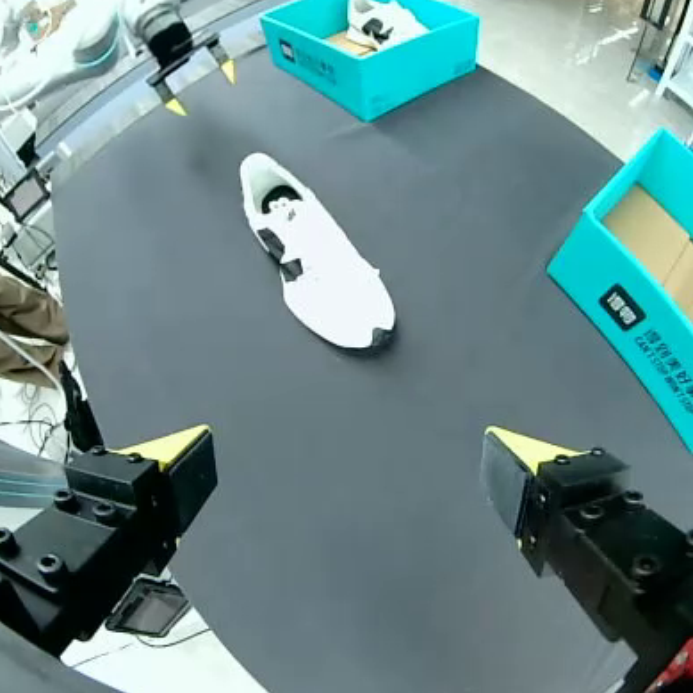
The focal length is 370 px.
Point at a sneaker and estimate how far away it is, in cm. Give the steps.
Position in the image: (314, 260)
Edges: (281, 280), (341, 229)
Span in the image = √((341 − 281)² + (280 − 229)²) = 79 px
Actual span ≈ 9.6 cm
Distance = focal length × actual span ÷ span in the image = 370 × 9.6 ÷ 79 = 45.0 cm
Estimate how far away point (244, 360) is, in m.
0.472
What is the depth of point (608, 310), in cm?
38.8
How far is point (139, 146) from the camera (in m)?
0.710
